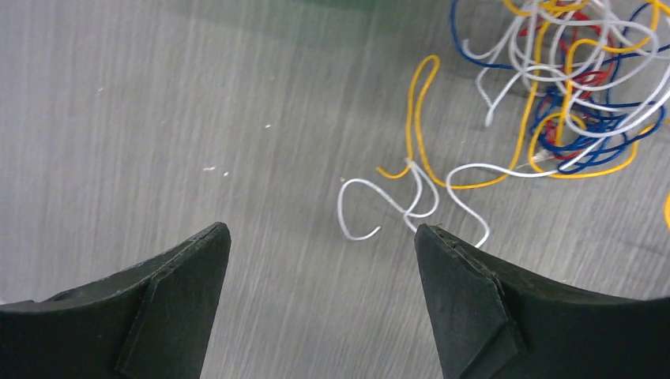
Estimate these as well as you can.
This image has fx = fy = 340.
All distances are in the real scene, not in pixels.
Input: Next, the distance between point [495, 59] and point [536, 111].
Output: 4.0 centimetres.
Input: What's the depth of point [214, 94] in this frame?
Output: 28.0 centimetres.
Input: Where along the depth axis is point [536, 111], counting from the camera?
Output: 20.2 centimetres.
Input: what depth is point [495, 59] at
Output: 20.7 centimetres.
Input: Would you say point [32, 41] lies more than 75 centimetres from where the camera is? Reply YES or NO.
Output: NO.
